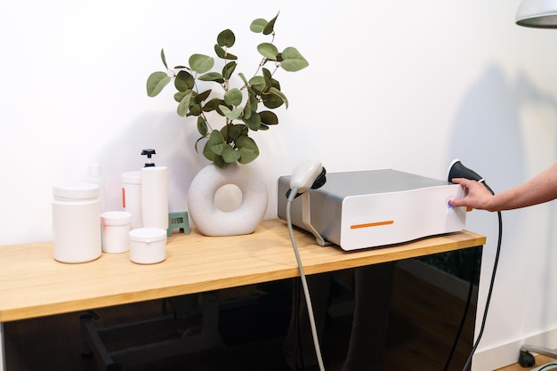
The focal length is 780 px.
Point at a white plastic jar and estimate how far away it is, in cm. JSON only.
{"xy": [76, 222], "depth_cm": 168.9}
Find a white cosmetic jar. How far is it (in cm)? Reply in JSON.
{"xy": [116, 231], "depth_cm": 178.3}
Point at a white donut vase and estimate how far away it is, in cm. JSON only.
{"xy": [227, 218], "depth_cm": 194.4}
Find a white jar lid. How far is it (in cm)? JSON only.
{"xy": [76, 190], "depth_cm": 167.5}
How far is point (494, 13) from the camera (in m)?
2.49
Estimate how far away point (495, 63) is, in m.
2.53
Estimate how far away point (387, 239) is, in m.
1.88
